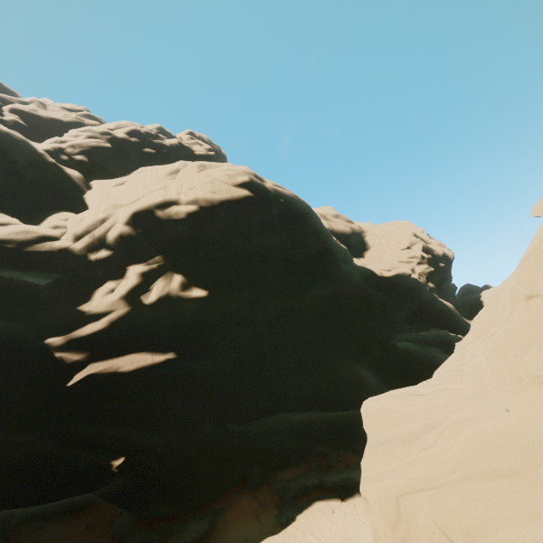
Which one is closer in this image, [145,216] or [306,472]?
[306,472]

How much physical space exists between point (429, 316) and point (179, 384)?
46.6 metres

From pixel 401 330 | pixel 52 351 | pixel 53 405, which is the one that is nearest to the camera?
pixel 53 405

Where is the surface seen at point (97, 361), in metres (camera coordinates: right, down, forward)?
(-13.79, 7.15, 21.47)

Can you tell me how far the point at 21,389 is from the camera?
1802 centimetres

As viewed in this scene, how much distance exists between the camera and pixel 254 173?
3862 cm

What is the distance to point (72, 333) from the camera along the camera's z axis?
71.8 ft

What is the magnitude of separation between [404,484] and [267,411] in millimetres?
20104

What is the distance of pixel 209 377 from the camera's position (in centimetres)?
2575

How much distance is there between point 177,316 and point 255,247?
12839 mm

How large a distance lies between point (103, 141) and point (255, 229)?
31902mm

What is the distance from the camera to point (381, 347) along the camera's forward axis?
1517 inches

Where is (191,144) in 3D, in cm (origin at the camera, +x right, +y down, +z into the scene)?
(-1726, -2730, 5844)

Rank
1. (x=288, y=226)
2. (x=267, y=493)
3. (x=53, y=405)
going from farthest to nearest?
(x=288, y=226) → (x=267, y=493) → (x=53, y=405)

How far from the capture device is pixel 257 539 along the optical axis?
18.9 metres

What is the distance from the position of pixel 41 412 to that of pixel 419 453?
76.4 ft

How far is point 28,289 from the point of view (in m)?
26.2

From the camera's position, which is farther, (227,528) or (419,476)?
(227,528)

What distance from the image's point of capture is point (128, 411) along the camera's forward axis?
22062mm

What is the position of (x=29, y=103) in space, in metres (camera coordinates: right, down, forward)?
(-50.88, -35.38, 57.03)

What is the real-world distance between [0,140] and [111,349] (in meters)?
33.2

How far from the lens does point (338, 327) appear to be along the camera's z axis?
36.6m

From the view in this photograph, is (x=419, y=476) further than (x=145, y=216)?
No
